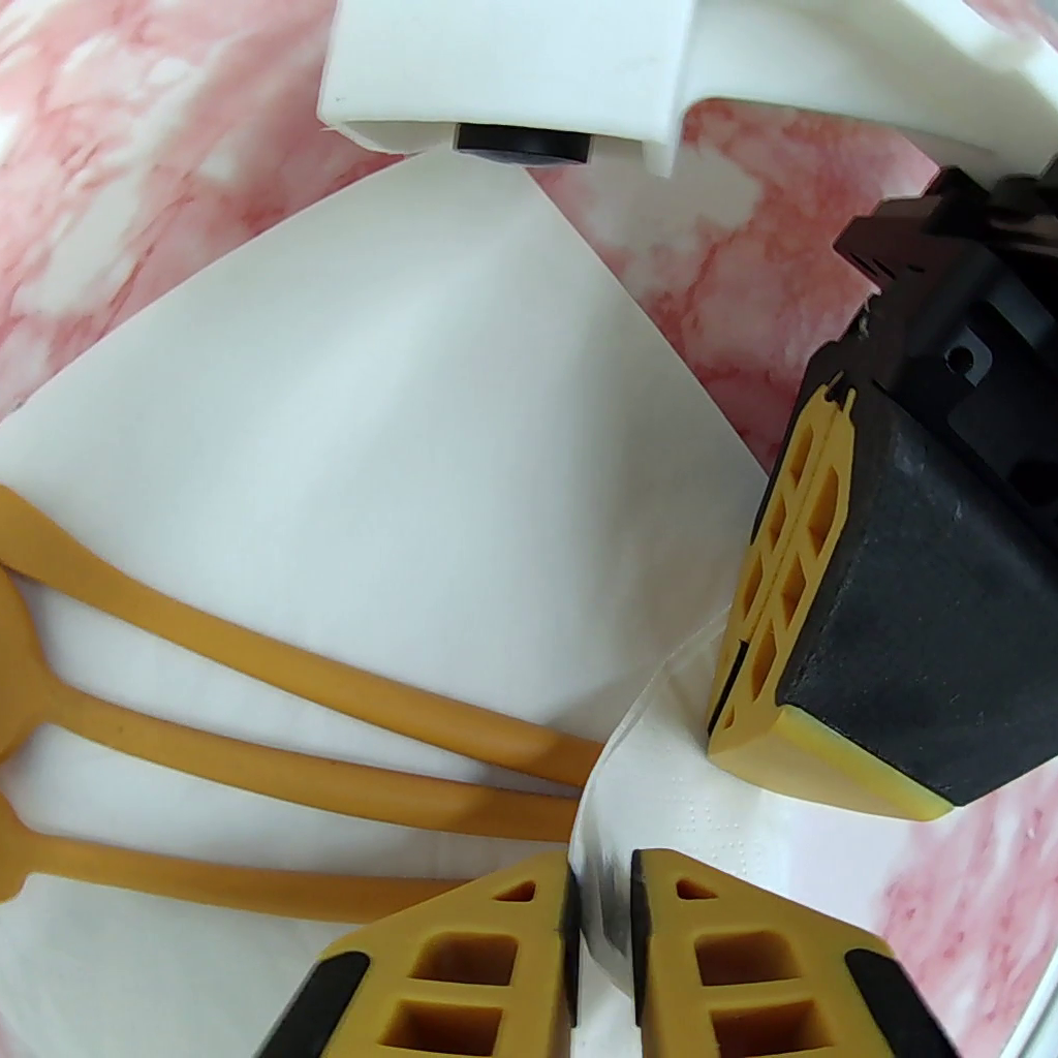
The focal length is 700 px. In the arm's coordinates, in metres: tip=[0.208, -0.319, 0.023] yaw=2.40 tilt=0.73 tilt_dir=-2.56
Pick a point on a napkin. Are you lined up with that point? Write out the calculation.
Napkin: at (402, 438)
Going straight down, the gripper lands at: (545, 832)
Gap right in the picture ≈ -0.025 m
Gap up in the picture ≈ 0.066 m
Picture right, in the arm's axes = (cos(yaw), sin(yaw)) = (cos(2.40), sin(2.40)) = (-0.737, 0.675)
Picture up, in the arm's axes = (-sin(yaw), cos(yaw)) = (-0.675, -0.737)
Move = gap right × picture right + gap up × picture up = -0.025 × (-0.737, 0.675) + 0.066 × (-0.675, -0.737) = (-0.026, -0.066) m
Goal = tip + move = (0.208, -0.319) + (-0.026, -0.066) = (0.182, -0.385) m
Length of the move = √((-0.026)² + (-0.066)²) = 0.071 m
Lined up (within 0.02 m)? 0.071 ≥ 0.02, so no
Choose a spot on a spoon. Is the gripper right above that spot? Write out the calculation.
Spoon: at (389, 795)
Going straight down, the gripper lands at: (545, 832)
Gap right in the picture ≈ -0.026 m
Gap up in the picture ≈ 0.006 m
Picture right, in the arm's axes = (cos(yaw), sin(yaw)) = (cos(2.40), sin(2.40)) = (-0.737, 0.675)
Picture up, in the arm's axes = (-sin(yaw), cos(yaw)) = (-0.675, -0.737)
Move = gap right × picture right + gap up × picture up = -0.026 × (-0.737, 0.675) + 0.006 × (-0.675, -0.737) = (0.015, -0.022) m
Goal = tip + move = (0.208, -0.319) + (0.015, -0.022) = (0.223, -0.341) m
Length of the move = √(0.015² + (-0.022)²) = 0.027 m
Lined up (within 0.02 m)? 0.027 ≥ 0.02, so no
